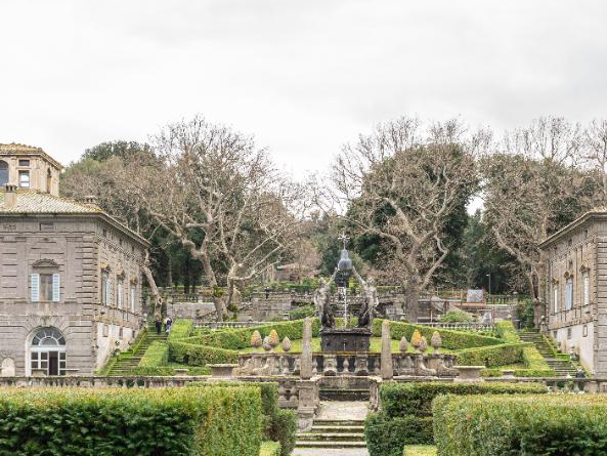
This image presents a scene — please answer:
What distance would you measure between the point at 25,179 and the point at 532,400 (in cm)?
4256

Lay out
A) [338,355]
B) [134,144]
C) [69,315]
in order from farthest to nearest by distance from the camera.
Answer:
[134,144] > [69,315] > [338,355]

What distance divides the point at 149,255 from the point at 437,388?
146ft

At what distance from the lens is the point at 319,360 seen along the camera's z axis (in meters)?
30.6

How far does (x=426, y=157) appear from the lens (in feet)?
179

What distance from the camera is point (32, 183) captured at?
46932 mm

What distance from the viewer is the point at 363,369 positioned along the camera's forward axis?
30308mm

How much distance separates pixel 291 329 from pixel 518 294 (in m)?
22.7

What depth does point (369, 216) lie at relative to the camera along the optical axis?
54.9 meters

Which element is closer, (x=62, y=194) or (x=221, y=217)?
(x=221, y=217)

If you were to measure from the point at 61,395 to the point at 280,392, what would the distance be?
1924 centimetres

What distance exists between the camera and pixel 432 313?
184 ft

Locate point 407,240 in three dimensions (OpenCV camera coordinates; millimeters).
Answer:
(6241, 739, 54961)

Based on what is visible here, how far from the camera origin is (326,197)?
188ft

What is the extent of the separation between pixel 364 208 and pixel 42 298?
809 inches

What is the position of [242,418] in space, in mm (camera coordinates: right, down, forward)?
(-612, 1909, 9272)

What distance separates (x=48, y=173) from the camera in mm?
48648

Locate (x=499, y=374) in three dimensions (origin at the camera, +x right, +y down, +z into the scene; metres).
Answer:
(7.25, 5.43, 33.91)

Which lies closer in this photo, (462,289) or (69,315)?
(69,315)

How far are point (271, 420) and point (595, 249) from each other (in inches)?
1083

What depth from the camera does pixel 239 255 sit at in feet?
179

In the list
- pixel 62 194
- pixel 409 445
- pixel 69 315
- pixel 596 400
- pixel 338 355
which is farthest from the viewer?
pixel 62 194

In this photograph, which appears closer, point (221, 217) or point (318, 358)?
point (318, 358)
